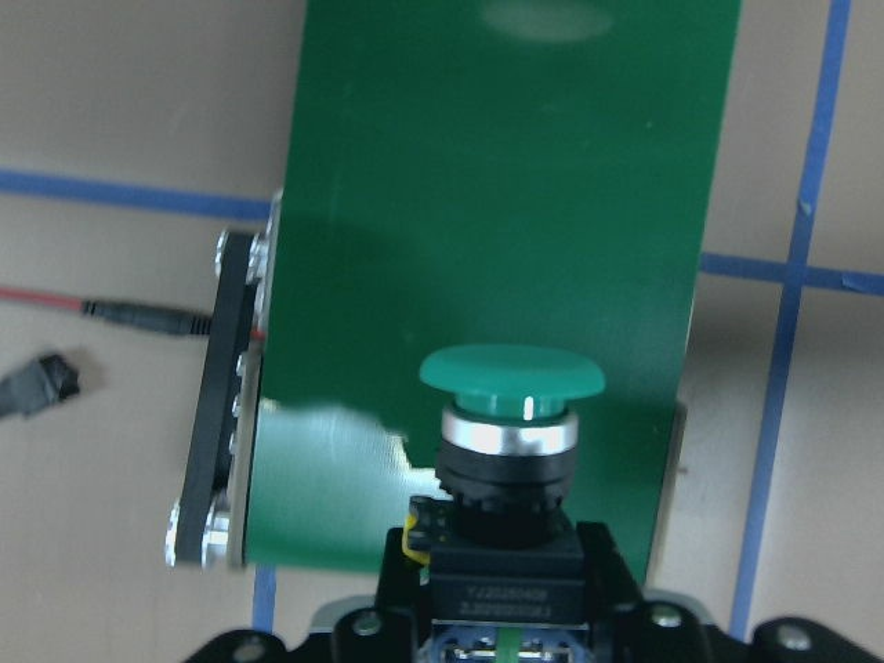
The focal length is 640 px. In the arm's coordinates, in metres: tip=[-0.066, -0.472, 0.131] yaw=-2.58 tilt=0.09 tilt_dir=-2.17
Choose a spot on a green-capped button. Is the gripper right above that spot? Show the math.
Green-capped button: pixel (526, 383)
Spot straight below the gripper: (495, 563)
Gap right in the image ≈ 0.005 m
Gap up in the image ≈ 0.049 m
Image right, in the arm's axes = (cos(yaw), sin(yaw)) = (cos(-2.58), sin(-2.58)) = (-0.846, -0.533)
Image up, in the arm's axes = (-sin(yaw), cos(yaw)) = (0.533, -0.846)
Move = gap right × image right + gap up × image up = 0.005 × (-0.846, -0.533) + 0.049 × (0.533, -0.846) = (0.022, -0.044) m
New position = tip + move = (-0.066, -0.472) + (0.022, -0.044) = (-0.044, -0.516) m
Length of the move = √(0.022² + (-0.044)²) = 0.049 m
Lined up (within 0.02 m)? 0.049 ≥ 0.02, so no
